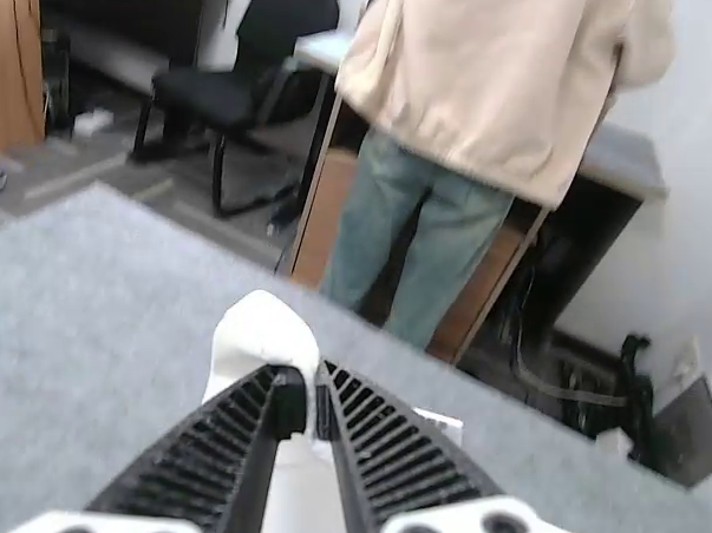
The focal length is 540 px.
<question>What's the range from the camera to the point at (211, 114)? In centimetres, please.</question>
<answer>About 166.1 centimetres.</answer>
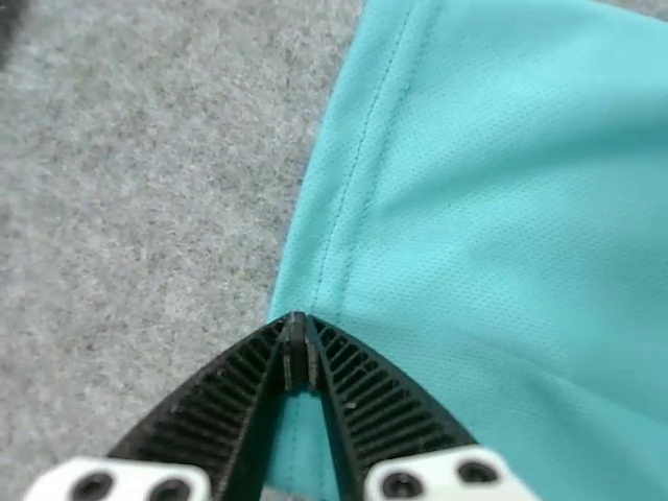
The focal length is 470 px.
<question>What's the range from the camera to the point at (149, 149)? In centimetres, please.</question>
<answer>About 14.2 centimetres.</answer>
